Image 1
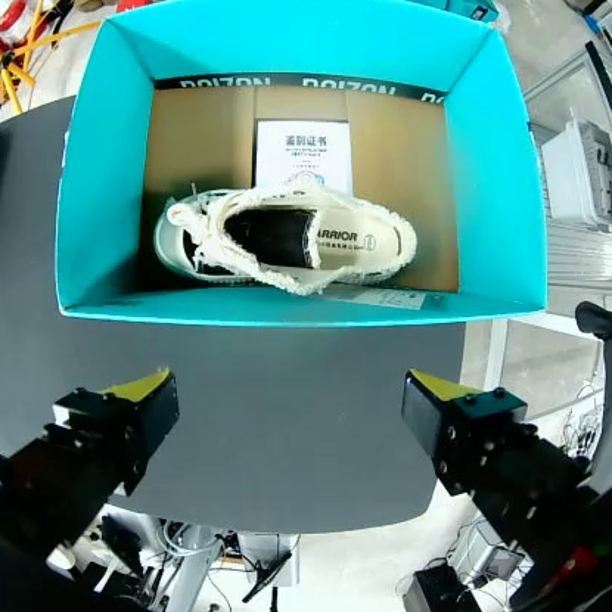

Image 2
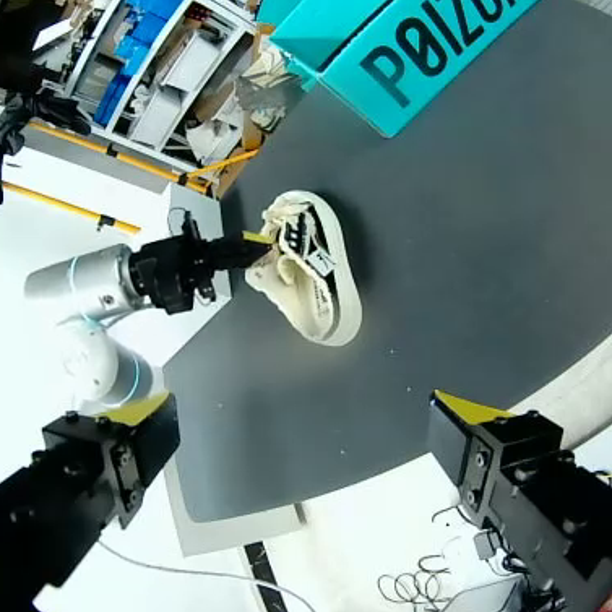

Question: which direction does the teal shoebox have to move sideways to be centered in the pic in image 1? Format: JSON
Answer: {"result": "right"}

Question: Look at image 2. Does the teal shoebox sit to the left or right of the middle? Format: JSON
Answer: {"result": "right"}

